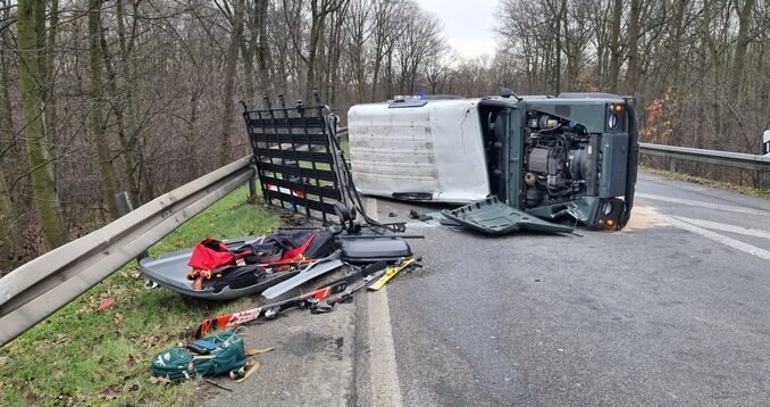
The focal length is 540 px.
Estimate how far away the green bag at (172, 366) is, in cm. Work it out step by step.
Opposite edges: (150, 365), (193, 365)
Physical size ≈ 25.7 cm
Apparent size = 193 - 150 = 43 px
Distance = focal length * physical size / apparent size = 540 * 25.7 / 43 = 322.7 cm
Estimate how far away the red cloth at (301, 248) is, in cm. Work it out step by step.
Opposite edges: (281, 258), (316, 234)
Physical size ≈ 42.2 cm
Apparent size = sqrt((316 - 281)^2 + (258 - 234)^2) = 42 px
Distance = focal length * physical size / apparent size = 540 * 42.2 / 42 = 542.6 cm
